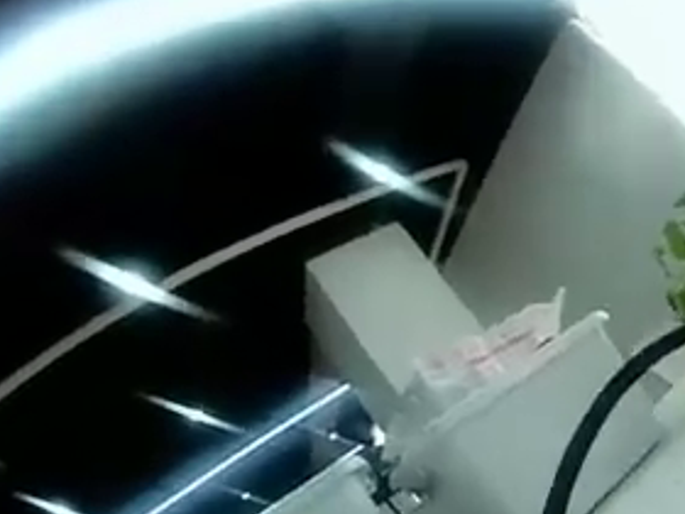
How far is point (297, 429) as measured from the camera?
192.41 inches

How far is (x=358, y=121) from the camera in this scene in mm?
2968

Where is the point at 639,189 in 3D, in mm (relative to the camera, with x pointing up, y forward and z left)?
(444, 2534, -1599)

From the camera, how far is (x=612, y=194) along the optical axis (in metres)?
2.709

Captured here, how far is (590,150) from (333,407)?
3330mm

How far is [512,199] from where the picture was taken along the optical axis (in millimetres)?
3511

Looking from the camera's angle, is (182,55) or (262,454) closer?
(182,55)

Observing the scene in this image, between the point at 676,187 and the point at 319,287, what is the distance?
2.201 meters

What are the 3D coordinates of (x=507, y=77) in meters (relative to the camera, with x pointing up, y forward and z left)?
(1.190, 3.088, -0.952)

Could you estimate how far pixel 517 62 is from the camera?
3.009 metres

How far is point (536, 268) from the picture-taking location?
11.395 ft

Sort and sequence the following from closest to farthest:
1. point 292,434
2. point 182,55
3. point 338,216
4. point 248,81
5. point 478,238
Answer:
point 182,55 → point 248,81 → point 338,216 → point 478,238 → point 292,434

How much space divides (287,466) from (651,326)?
12.622 feet

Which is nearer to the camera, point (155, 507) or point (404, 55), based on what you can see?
point (404, 55)

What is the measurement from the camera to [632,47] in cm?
232.3

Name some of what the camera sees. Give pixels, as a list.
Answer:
- black data cable [559, 493]

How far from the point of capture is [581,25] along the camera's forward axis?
8.380 ft

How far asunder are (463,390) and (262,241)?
8.118ft
